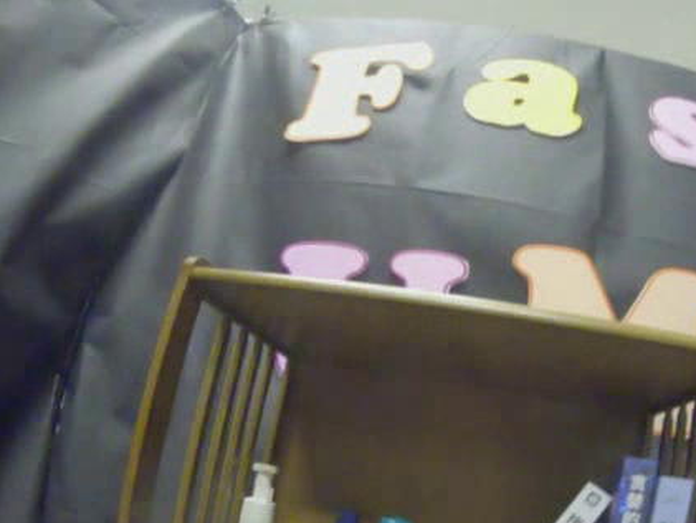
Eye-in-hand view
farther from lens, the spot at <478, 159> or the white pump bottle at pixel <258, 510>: spot at <478, 159>
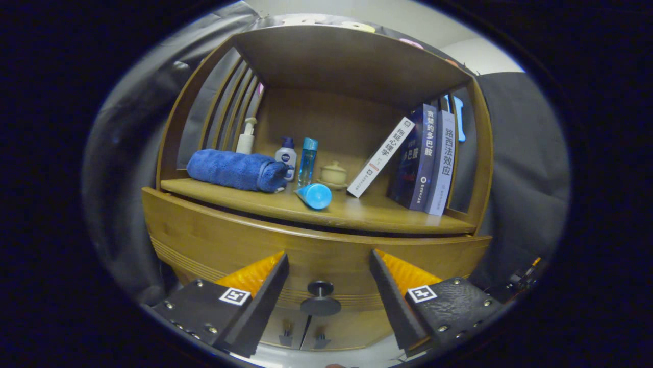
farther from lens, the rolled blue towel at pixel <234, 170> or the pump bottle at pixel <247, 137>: pump bottle
